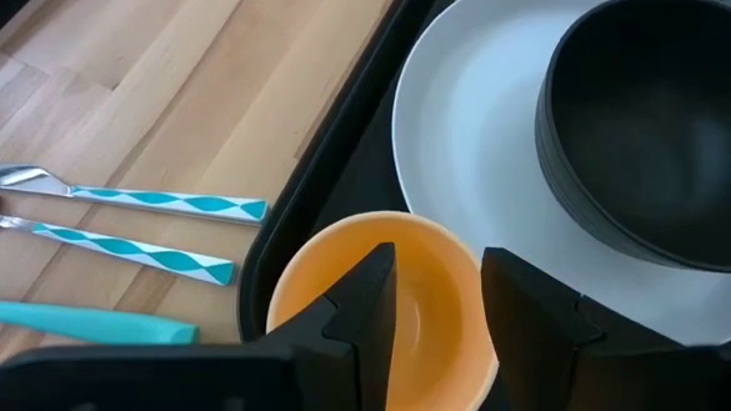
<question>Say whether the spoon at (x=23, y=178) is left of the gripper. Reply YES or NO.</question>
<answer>YES.</answer>
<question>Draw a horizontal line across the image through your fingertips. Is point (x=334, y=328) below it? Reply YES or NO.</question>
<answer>YES.</answer>
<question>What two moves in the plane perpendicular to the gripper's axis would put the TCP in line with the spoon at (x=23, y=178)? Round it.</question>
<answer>Left: 24 cm, down: 2 cm.</answer>
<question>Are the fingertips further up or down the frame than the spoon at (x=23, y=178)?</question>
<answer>Down.</answer>
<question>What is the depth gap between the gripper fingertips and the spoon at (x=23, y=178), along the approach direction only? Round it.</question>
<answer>14 cm.</answer>
